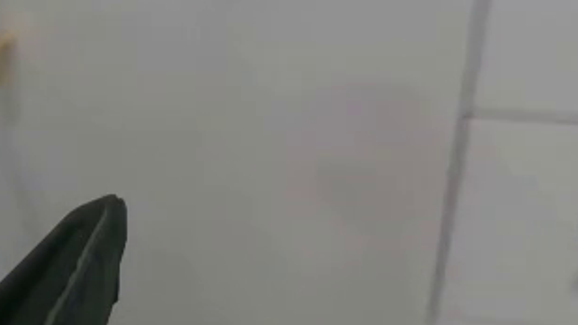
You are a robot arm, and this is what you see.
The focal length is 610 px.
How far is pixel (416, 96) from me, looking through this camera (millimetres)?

437 mm

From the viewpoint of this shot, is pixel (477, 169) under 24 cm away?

Nope

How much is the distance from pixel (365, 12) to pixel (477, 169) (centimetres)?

14.6 cm

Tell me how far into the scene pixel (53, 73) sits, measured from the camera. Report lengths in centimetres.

48.7 cm

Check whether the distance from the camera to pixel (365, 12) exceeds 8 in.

Yep

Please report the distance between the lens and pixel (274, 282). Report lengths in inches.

22.2 in

